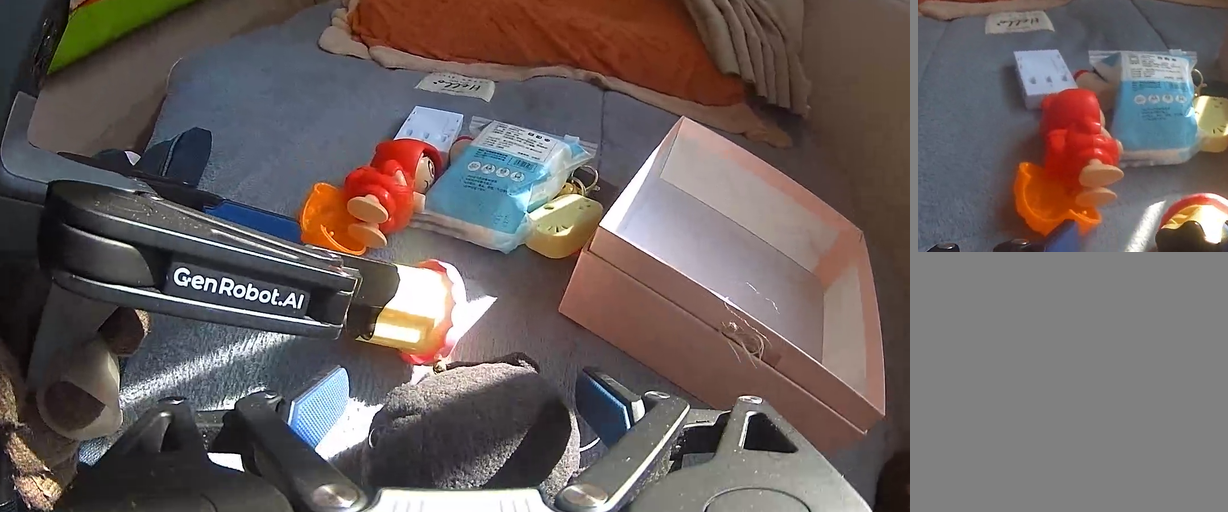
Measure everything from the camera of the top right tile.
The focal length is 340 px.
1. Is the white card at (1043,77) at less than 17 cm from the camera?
No
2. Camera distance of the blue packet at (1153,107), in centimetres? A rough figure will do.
About 24 cm
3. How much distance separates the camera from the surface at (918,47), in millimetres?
About 364 mm
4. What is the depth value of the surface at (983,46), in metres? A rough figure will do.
About 0.37 m
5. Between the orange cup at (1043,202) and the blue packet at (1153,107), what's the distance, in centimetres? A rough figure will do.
About 11 cm
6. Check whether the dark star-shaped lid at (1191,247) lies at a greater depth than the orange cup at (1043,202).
No
